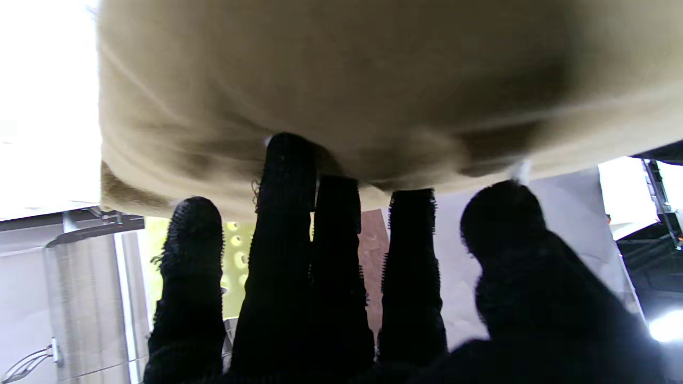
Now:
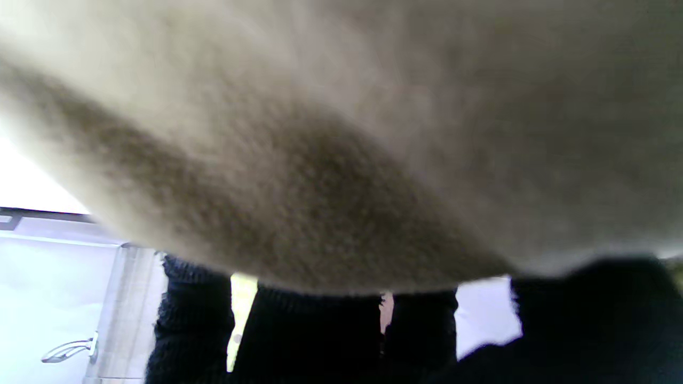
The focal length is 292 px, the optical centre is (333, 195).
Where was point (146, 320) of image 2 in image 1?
[103, 311]
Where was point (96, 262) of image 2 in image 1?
[23, 271]
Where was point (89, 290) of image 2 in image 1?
[27, 301]
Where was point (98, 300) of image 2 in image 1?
[41, 307]
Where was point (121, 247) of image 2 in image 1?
[47, 248]
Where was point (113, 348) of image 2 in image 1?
[78, 346]
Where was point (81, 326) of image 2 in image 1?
[33, 337]
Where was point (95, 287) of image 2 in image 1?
[32, 296]
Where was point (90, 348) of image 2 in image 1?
[53, 354]
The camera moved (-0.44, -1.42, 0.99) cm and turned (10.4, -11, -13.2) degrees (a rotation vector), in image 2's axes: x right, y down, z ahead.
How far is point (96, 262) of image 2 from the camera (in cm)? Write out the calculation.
Match in image 1: (23, 271)
Lens distortion: too large to triangulate
Depth by eye ≈ 45.5 cm
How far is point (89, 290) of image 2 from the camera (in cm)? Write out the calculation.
Match in image 1: (27, 301)
Lens distortion: too large to triangulate
Depth by eye ≈ 44.3 cm
